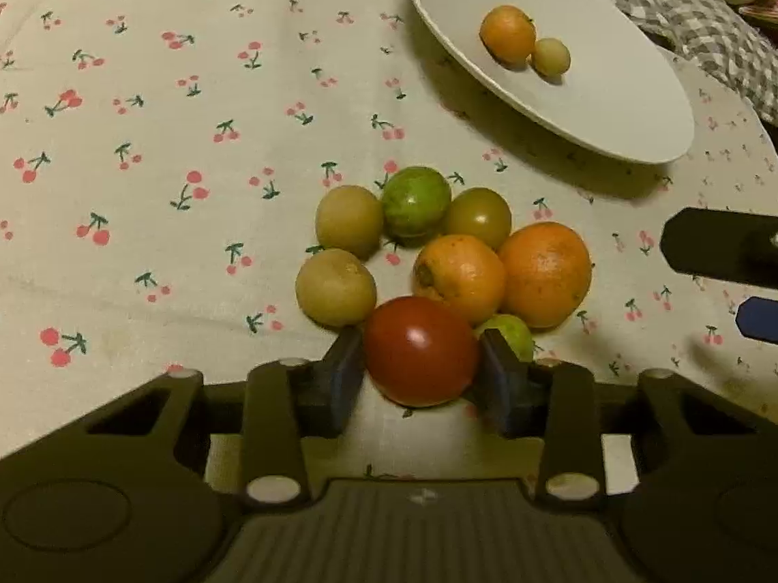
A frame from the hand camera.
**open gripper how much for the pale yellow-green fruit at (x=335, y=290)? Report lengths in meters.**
0.025 m.

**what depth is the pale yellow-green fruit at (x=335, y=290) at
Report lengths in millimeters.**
160 mm.

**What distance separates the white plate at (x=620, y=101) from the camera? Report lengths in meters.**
0.322 m.

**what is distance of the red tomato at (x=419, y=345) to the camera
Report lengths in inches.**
5.8 in.

